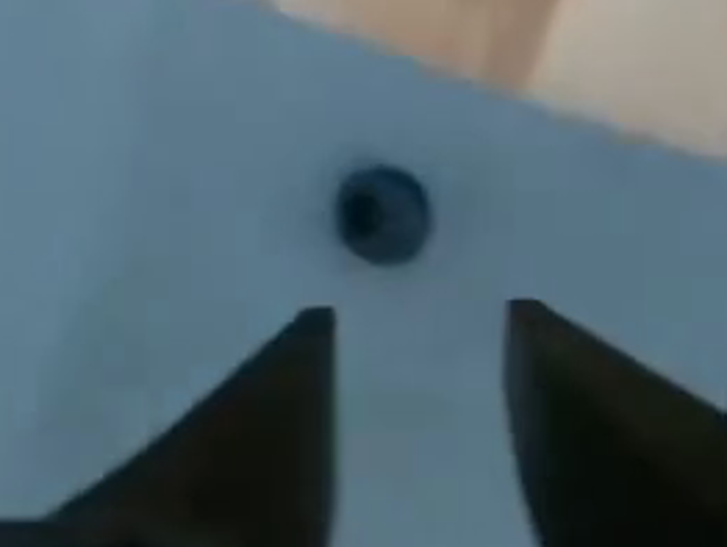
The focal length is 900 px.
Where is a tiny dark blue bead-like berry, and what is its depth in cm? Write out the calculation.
Position in the image: (381, 215)
Endpoints: (382, 165), (382, 265)
Size in pixels = 265 − 165 = 100 px
True size ≈ 1.6 cm
Distance = focal length × true size / size in pixels = 900 × 1.6 / 100 = 14.4 cm
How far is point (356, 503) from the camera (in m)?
0.15
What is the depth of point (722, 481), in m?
0.06
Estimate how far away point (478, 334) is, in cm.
14.8
